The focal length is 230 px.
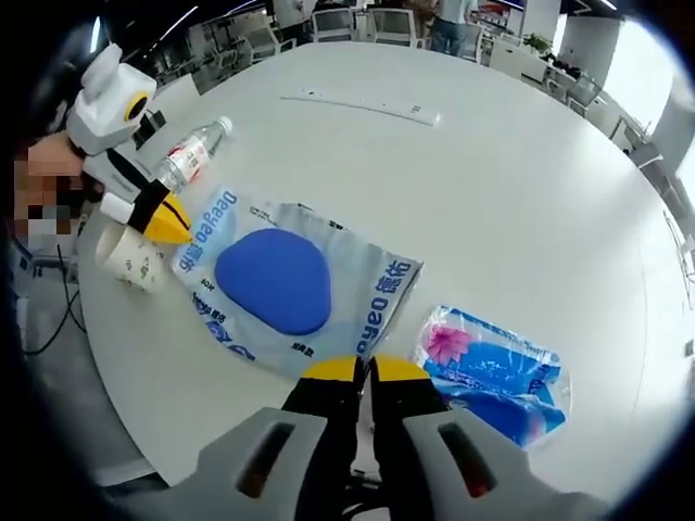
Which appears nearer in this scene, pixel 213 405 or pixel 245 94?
pixel 213 405

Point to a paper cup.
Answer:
[129,261]

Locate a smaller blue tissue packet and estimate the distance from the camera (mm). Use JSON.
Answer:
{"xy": [497, 370], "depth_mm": 121}

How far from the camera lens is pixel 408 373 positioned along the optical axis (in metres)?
0.085

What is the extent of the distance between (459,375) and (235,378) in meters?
0.161

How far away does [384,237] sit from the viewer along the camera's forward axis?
0.191 m

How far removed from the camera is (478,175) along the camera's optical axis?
0.737 feet

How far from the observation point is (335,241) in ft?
0.594

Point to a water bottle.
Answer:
[190,157]

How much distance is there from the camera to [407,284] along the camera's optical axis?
141mm

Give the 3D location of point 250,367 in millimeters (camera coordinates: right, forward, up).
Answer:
(-83, 144, -87)

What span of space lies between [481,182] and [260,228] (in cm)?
23.3

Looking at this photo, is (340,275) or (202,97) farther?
(202,97)

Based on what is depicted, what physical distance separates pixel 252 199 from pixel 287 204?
3.8cm

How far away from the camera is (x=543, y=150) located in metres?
0.258

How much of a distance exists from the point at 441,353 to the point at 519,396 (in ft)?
0.217

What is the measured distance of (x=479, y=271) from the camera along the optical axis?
172mm

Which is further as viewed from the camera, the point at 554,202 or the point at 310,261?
the point at 554,202

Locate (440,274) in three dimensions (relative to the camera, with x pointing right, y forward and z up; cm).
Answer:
(6.4, 17.3, -1.7)

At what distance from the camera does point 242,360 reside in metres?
0.147
